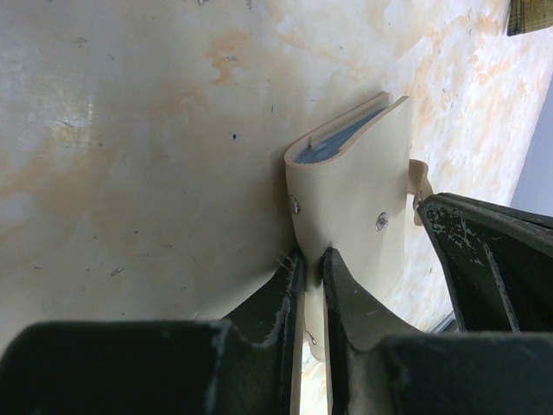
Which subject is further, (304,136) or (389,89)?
(389,89)

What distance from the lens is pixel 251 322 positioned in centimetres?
7.9

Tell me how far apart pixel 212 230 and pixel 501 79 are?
29.1cm

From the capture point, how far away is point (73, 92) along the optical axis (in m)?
0.079

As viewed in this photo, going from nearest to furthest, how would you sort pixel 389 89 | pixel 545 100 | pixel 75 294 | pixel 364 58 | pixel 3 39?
pixel 3 39
pixel 75 294
pixel 364 58
pixel 389 89
pixel 545 100

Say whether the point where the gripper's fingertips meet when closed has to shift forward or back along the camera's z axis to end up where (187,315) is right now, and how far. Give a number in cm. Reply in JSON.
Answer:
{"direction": "back", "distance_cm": 2.8}

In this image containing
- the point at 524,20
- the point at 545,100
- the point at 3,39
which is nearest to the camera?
the point at 3,39

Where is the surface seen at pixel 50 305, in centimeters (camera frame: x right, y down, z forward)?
(-5.1, 2.2, 8.9)

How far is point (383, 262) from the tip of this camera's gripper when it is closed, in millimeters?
53

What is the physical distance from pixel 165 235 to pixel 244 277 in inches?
1.51

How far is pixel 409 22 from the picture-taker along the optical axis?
0.161 meters

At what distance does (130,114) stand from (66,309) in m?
0.048

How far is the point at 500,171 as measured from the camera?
39.3 cm

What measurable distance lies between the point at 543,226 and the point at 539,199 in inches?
19.69

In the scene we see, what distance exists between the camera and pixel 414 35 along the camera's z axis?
16.8 cm

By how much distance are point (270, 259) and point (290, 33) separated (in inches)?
3.08

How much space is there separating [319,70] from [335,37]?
14 mm

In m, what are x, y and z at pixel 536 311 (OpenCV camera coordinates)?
(0.084, 0.034, 0.113)

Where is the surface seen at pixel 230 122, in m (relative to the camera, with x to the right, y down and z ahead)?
(-0.013, -0.024, 0.109)

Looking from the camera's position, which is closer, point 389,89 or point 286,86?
point 286,86

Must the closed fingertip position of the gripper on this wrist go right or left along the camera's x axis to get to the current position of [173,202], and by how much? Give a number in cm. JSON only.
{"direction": "left", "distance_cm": 4.2}

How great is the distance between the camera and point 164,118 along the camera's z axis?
0.094 meters

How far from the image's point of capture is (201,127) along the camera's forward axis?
0.336ft

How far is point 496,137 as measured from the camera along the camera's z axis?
334 millimetres

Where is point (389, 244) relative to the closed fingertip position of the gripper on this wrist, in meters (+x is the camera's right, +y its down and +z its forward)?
(0.043, -0.001, 0.035)

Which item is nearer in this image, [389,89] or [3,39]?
[3,39]

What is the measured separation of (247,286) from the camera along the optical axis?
0.137m
